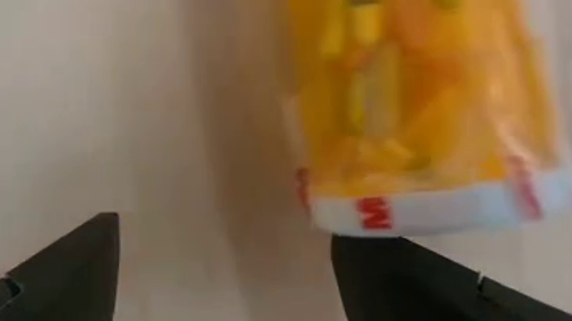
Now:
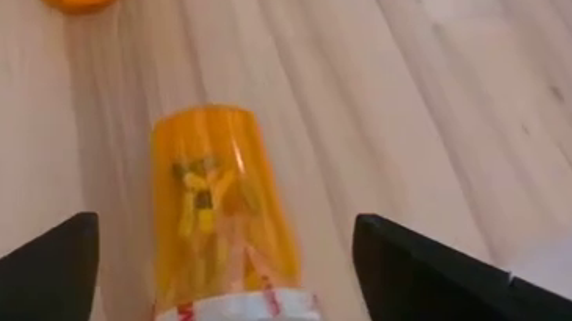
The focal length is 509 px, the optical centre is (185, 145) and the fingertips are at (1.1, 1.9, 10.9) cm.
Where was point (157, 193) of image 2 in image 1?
out of view
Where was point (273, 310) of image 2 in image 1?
[528, 212]
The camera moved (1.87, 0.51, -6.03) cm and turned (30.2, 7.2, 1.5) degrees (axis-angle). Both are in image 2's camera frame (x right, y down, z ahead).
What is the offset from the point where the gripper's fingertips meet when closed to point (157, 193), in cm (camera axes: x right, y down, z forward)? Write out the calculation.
Match in image 1: out of view, so can't triangulate
Depth by eye ≈ 15.8 cm
Right of the camera = (x - centre x) · depth / focal length = (157 - 185) · 15.8 / 509 = -0.9 cm
Down from the camera = (y - centre y) · depth / focal length = (193 - 145) · 15.8 / 509 = 1.5 cm
From the fingertips = (right, down, depth) - fingertips = (-0.9, 1.5, 15.8) - (1.1, 1.9, 10.9) = (-2.0, -0.4, 4.9) cm
Between the fingers? no
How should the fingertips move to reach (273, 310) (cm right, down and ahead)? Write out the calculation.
Match in image 1: (528, 212)
Lens distortion: small
Without the rotation = (528, 212) rotated by (-30.2, -7.2, -1.5) degrees = (512, 506)
Parallax in x = 512 - 273 = 239 px
Pixels from centre = 512 - 185 = 327 px
Depth = (focal length · move right - pixels from centre · move ahead) / parallax = (509 · 1.87 - 327 · (-6.03)) / 239 = (951.83 - (-1971.81)) / 239 = 2923.64 / 239 = 12.2 cm
Right of the camera = (x - centre x) · depth / focal length = (273 - 185) · 12.2 / 509 = 2.1 cm
Down from the camera = (y - centre y) · depth / focal length = (310 - 145) · 12.2 / 509 = 4.0 cm
From the fingertips = (right, down, depth) - fingertips = (2.1, 4.0, 12.2) - (1.1, 1.9, 10.9) = (1.0, 2.1, 1.3) cm
Between the fingers? no
